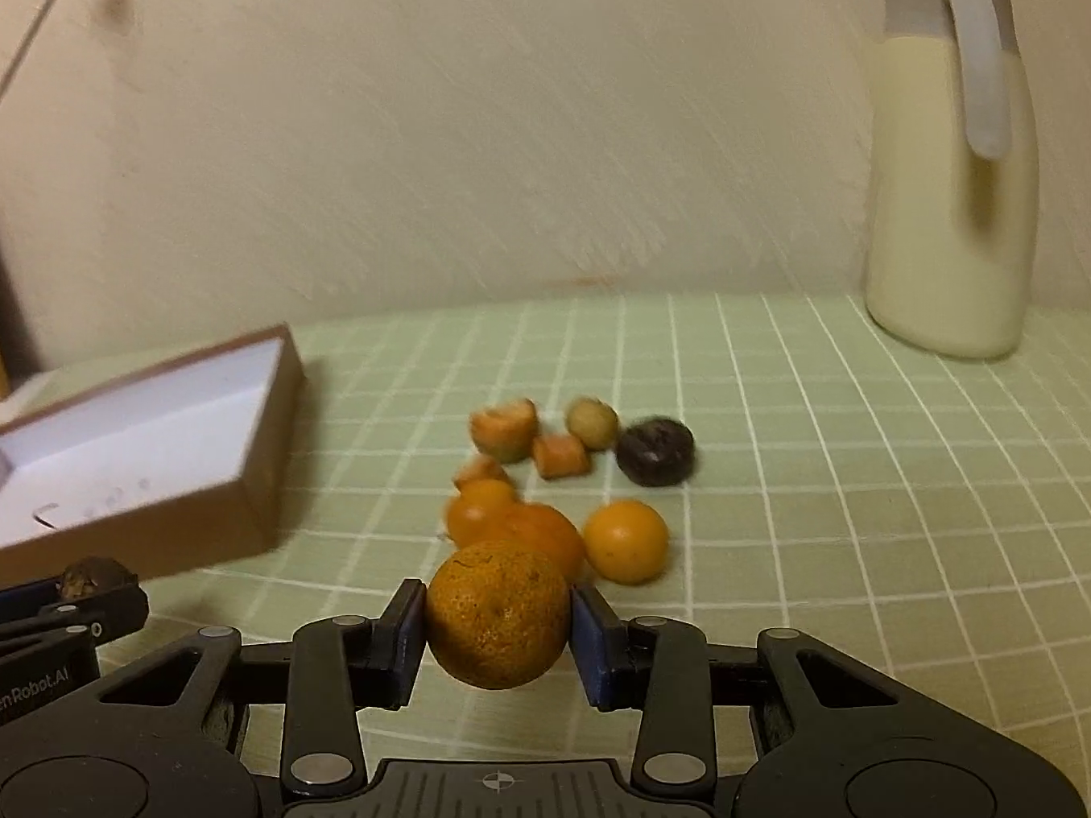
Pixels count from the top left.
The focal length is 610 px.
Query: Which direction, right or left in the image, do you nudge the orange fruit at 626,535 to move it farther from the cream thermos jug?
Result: Left
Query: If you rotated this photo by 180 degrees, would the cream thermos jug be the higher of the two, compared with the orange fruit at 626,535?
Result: No
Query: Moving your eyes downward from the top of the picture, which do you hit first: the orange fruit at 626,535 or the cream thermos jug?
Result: The cream thermos jug
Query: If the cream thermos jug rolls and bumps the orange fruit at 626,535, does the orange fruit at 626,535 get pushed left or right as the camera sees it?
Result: Left
